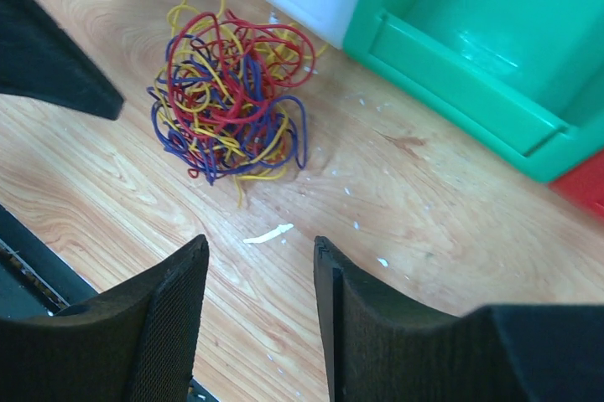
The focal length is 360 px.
What's the camera's distance to the green plastic bin @ (520, 66)? Report lengths in inches. roughly 8 inches
How far apart sideways are the gripper tips and the green plastic bin @ (520, 66), and in what direction? Report lengths in inches. right 5 inches
How far left or right should I steer the arm to line up with the red plastic bin @ (596, 186)? Report lengths in inches. right 6 inches
